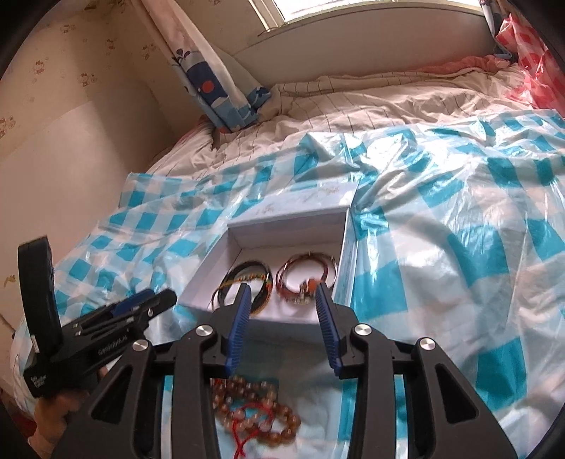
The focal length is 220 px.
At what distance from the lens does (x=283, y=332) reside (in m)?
0.169

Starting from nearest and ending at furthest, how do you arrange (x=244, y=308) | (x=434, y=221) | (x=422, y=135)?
(x=244, y=308) → (x=434, y=221) → (x=422, y=135)

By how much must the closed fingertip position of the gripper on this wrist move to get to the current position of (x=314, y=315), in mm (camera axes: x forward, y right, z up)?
(67, 28, -39)

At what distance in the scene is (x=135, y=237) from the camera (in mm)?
492

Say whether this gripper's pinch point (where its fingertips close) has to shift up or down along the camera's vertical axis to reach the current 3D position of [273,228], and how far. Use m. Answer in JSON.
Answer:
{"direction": "up", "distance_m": 0.048}

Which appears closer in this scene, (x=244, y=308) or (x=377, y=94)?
(x=244, y=308)

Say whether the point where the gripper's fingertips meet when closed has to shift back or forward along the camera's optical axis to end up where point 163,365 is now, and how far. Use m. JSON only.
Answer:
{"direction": "back", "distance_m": 0.068}

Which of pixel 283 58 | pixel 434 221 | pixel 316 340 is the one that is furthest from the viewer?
pixel 283 58

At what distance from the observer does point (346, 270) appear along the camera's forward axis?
0.636ft

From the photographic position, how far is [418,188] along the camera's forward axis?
0.800ft

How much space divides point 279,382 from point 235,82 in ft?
3.447

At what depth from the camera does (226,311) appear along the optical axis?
0.094m

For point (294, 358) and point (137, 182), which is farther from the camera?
point (137, 182)

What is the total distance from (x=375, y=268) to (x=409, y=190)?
13.2 cm

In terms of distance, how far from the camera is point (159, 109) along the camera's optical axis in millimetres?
977

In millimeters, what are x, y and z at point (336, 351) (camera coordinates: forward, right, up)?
(71, 20, -42)

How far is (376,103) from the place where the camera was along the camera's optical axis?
505 mm

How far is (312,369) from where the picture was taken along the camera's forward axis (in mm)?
158

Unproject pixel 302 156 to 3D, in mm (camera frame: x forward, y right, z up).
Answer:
(464, 41, 179)

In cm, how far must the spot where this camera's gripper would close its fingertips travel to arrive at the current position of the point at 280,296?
9.6

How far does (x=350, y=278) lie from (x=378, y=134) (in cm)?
35.7

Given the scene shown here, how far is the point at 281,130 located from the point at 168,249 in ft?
1.767

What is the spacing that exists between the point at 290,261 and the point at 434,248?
0.163 m

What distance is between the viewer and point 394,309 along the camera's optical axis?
0.525 feet

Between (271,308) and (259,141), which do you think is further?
(259,141)

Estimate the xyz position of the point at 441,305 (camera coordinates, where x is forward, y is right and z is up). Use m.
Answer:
(0.134, 0.127, -0.055)

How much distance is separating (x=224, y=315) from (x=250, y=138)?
2.562 feet
